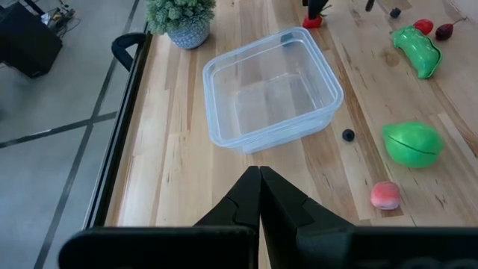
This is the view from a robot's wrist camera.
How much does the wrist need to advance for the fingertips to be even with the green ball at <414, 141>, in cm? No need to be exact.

Estimated 13 cm.

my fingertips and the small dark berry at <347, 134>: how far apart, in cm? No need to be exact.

Approximately 24 cm.

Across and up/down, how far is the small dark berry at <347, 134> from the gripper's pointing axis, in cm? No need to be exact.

Move 13 cm right and 5 cm down.

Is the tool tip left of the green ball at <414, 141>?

Yep.

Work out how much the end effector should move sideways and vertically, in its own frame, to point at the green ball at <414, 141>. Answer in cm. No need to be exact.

It's 16 cm right and 3 cm down in the gripper's frame.

